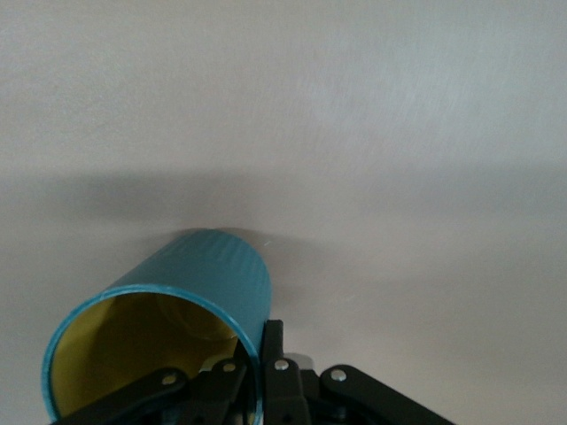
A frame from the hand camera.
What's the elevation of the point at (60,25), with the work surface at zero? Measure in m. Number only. 0.000
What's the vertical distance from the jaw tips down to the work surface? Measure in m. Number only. 0.068
